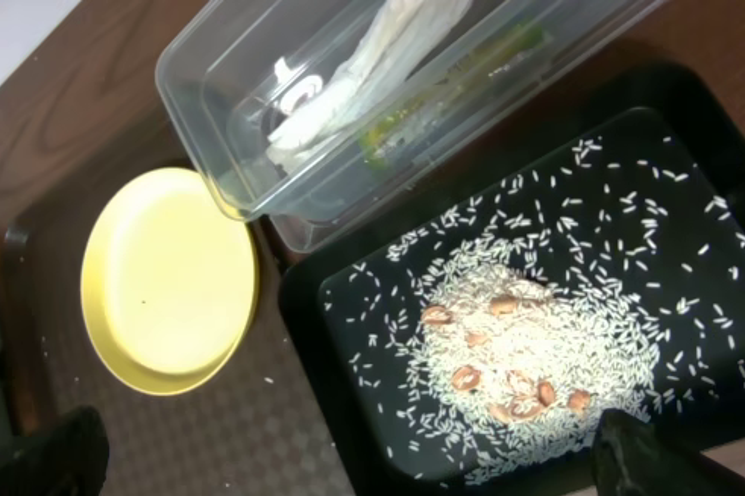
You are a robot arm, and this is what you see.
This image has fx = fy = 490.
Operator: Tell me how much farther the gripper must advance to line up with the black tray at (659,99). Tell me briefly.
Robot: Close to 0.218 meters.
Operator: How far should you strafe to line up with the black tray? Tell me briefly.
Robot: Estimate: 0.176 meters to the right.
Operator: Tell me the up/down offset of the black tray relative to the end effector's line of sight in the wrist image. Tell me briefly.
Robot: A correction of 0.045 meters up.
